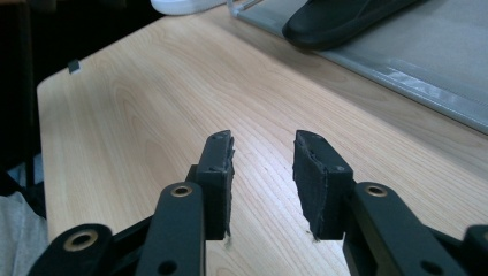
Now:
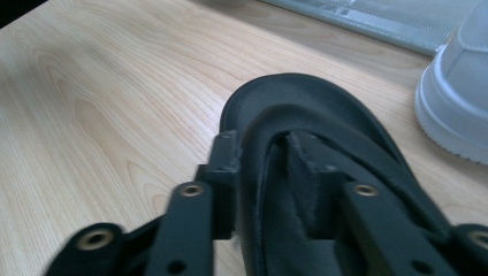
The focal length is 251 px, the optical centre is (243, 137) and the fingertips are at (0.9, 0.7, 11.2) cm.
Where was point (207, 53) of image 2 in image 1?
[279, 113]
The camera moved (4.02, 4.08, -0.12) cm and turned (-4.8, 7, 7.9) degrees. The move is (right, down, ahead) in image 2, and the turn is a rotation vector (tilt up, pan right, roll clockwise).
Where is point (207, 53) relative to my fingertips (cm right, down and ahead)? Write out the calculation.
In image 1: (279, 113)
Lens distortion: small
With the camera's turn undone = (279, 113) rotated by (4.8, -7, -7.9) degrees = (243, 89)
Parallax in x = 243 − 207 = 36 px
Pixels from centre = 243 − 243 = 0 px
Depth = (focal length × move right − pixels from centre × move ahead) / parallax = (251 × 4.02 − 0 × (-0.12)) / 36 = (1009.02 − 0) / 36 = 1009.02 / 36 = 28.0 cm
Right of the camera = (x − centre x) × depth / focal length = (207 − 243) × 28.0 / 251 = -4.0 cm
Down from the camera = (y − centre y) × depth / focal length = (53 − 137) × 28.0 / 251 = -9.4 cm
Offset = (right, down, depth) − fingertips = (-4.0, -9.4, 28.0) − (0.9, 0.7, 11.2) = (-4.9, -10.1, 16.8) cm
Would closing now pinch that exact spot? no
